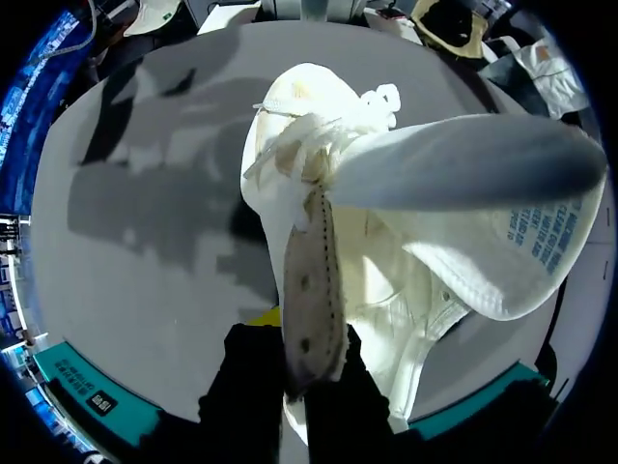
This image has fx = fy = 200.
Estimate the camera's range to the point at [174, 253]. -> 18 cm
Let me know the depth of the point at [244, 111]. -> 18 cm
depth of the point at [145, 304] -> 18 cm
